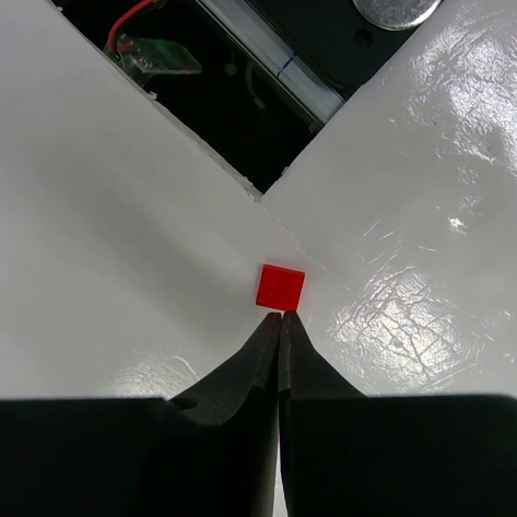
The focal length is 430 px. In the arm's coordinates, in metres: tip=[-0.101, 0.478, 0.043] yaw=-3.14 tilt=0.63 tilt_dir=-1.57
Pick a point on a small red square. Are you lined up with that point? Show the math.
Small red square: pixel (280, 286)
Where the gripper would land, going straight down: (285, 303)
Gap right in the image ~ -0.001 m
Gap up in the image ~ 0.007 m
Image right, in the arm's axes = (cos(yaw), sin(yaw)) = (cos(-3.14), sin(-3.14)) = (-1.000, -0.002)
Image up, in the arm's axes = (-sin(yaw), cos(yaw)) = (0.002, -1.000)
Move = gap right * image right + gap up * image up = -0.001 * (-1.000, -0.002) + 0.007 * (0.002, -1.000) = (0.001, -0.007) m
Goal = tip + move = (-0.101, 0.478) + (0.001, -0.007) = (-0.100, 0.471) m
Distance to move = sqrt(0.001**2 + (-0.007)**2) = 0.007 m
Lined up (within 0.02 m)? 0.007 < 0.02, so yes
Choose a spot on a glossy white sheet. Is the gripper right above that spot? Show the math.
Glossy white sheet: pixel (460, 218)
Where the gripper would land, going straight down: (285, 303)
Gap right in the image ~ 0.064 m
Gap up in the image ~ 0.033 m
Image right, in the arm's axes = (cos(yaw), sin(yaw)) = (cos(-3.14), sin(-3.14)) = (-1.000, -0.002)
Image up, in the arm's axes = (-sin(yaw), cos(yaw)) = (0.002, -1.000)
Move = gap right * image right + gap up * image up = 0.064 * (-1.000, -0.002) + 0.033 * (0.002, -1.000) = (-0.064, -0.033) m
Goal = tip + move = (-0.101, 0.478) + (-0.064, -0.033) = (-0.165, 0.445) m
Distance to move = sqrt((-0.064)**2 + (-0.033)**2) = 0.072 m
Lined up (within 0.02 m)? 0.072 >= 0.02, so no
